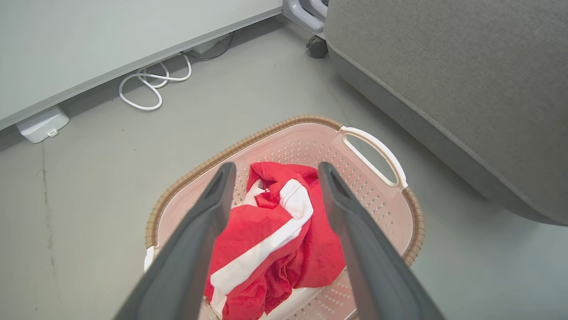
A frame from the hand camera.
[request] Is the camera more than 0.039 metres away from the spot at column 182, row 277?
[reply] Yes.
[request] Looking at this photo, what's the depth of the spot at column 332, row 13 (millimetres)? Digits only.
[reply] 432
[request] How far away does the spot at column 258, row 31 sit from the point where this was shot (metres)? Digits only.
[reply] 0.700
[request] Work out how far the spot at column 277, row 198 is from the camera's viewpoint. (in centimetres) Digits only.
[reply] 26.9
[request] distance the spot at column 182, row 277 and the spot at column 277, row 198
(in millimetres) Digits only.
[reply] 216
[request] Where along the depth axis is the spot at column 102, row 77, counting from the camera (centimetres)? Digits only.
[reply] 47.9
